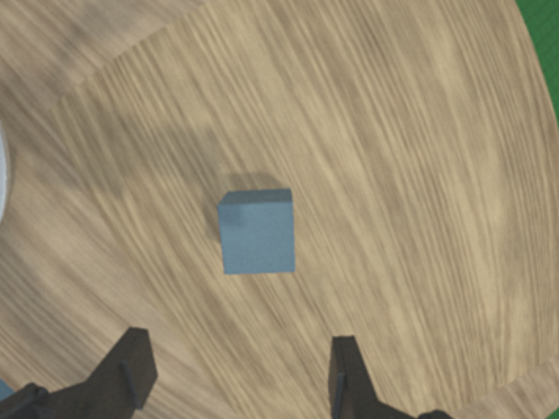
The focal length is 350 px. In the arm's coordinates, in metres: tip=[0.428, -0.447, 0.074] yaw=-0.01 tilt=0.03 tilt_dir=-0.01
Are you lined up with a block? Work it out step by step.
Block: at (257, 231)
Where the gripper would land: (257, 252)
Offset right in the image: about 0.000 m
Offset up in the image: about 0.014 m
Image right, in the arm's axes = (cos(yaw), sin(yaw)) = (cos(-0.01), sin(-0.01)) = (1.000, -0.010)
Image up, in the arm's axes = (-sin(yaw), cos(yaw)) = (0.010, 1.000)
Move = offset right * image right + offset up * image up = 0.000 * (1.000, -0.010) + 0.014 * (0.010, 1.000) = (0.000, 0.014) m
Goal = tip + move = (0.428, -0.447) + (0.000, 0.014) = (0.428, -0.433) m
Length of the move = sqrt(0.000^2 + 0.014^2) = 0.014 m
Lined up (within 0.02 m)? 0.014 < 0.02, so yes
